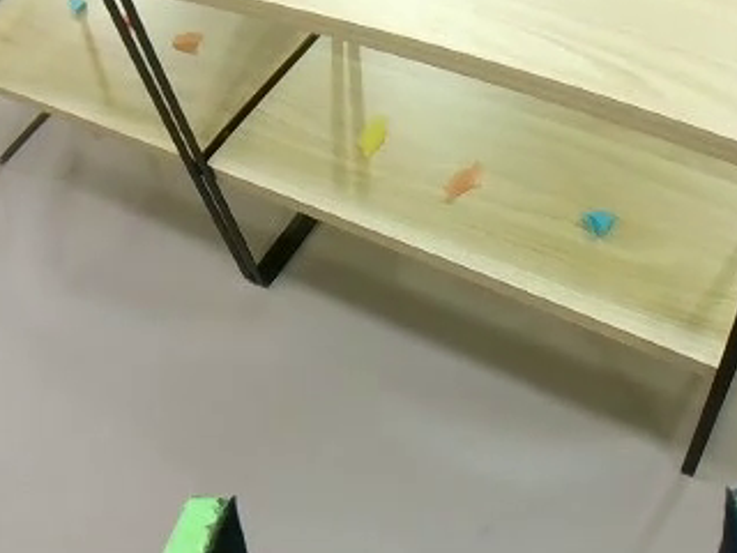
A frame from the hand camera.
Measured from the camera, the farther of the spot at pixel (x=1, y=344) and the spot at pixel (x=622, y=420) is the spot at pixel (x=1, y=344).
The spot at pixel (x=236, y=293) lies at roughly 29.5in from the camera.
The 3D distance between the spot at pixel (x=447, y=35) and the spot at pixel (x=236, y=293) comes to 16.5in.
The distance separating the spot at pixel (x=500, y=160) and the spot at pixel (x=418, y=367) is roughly 7.6in.
